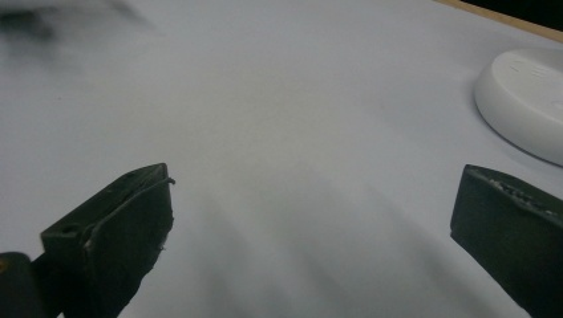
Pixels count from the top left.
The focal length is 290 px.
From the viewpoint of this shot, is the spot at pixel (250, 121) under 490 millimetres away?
yes
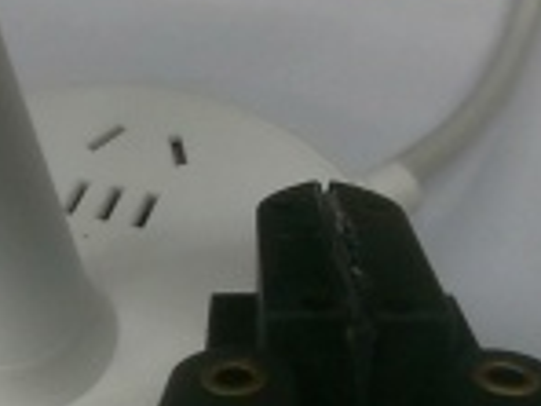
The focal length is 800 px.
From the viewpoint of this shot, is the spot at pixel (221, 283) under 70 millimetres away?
no
